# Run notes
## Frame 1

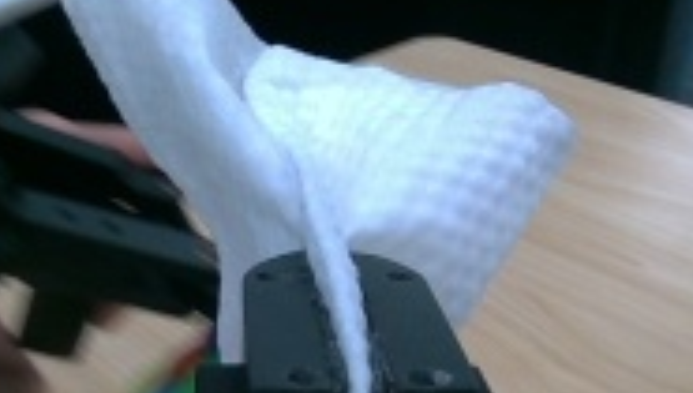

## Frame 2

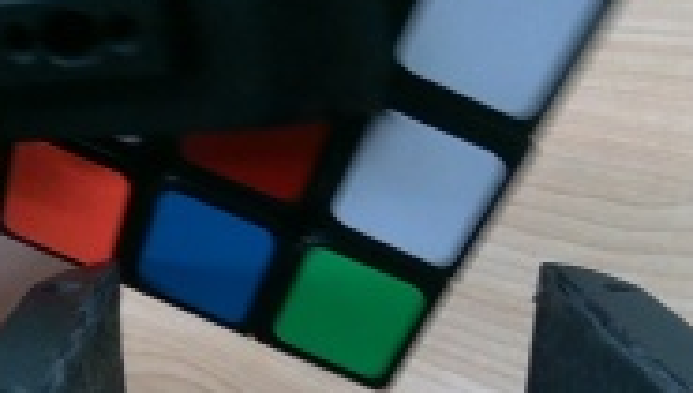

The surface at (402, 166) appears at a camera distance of 10.0 cm.
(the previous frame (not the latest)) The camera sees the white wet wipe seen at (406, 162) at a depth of 11.8 cm.
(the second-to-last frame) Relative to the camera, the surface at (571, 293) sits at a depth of 39.1 cm.
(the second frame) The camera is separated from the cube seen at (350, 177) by 10.2 cm.
